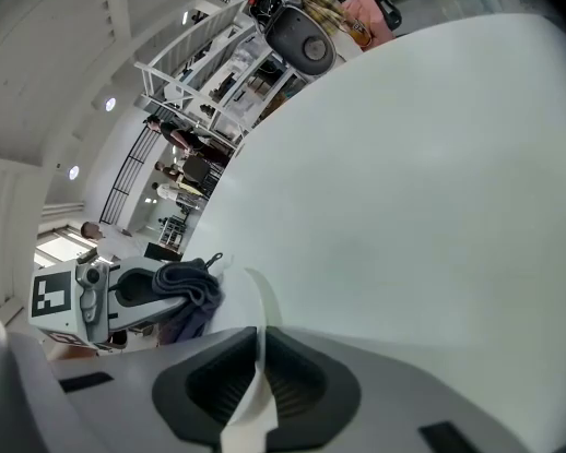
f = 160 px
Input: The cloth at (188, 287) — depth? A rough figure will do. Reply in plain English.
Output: From the lens, the cloth at (188, 287) is about 16 centimeters away.
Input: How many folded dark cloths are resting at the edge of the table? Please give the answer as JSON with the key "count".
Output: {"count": 1}
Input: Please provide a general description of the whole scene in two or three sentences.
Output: The photo is a tilted, wide-angle view across a large, pale table in a bright indoor space. A second gripper bearing a black-and-white marker is at the left, beside a folded dark cloth, while part of the camera's own gripper is visible at the bottom. Several people, white railings and ceiling lights can be seen in the background.
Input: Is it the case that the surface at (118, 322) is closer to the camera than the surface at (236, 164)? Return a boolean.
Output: true
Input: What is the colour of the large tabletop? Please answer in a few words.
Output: White
